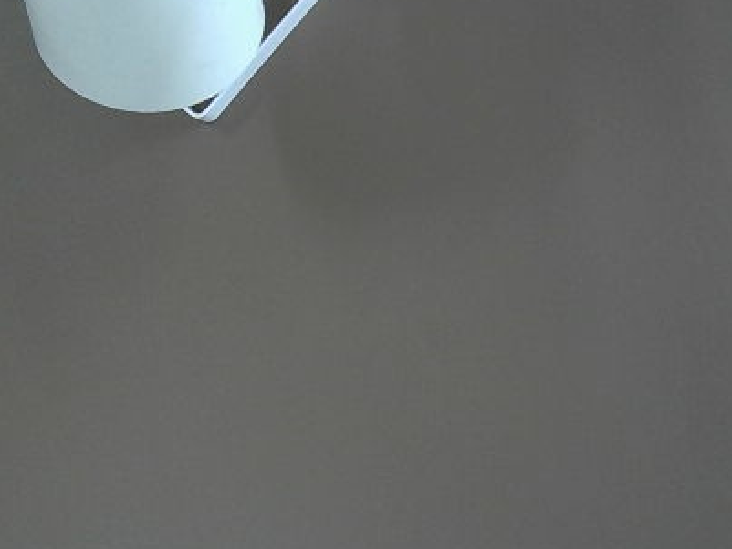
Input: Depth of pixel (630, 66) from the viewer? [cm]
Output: Around 34 cm.
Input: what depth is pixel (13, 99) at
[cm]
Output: Maybe 38 cm.
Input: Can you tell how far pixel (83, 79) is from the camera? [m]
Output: Close to 0.26 m.
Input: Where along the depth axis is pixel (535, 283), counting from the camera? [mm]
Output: 347 mm from the camera.
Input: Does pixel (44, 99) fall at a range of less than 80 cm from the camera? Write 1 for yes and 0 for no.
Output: 1
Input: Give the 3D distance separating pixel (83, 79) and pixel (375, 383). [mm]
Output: Around 170 mm, point to point.
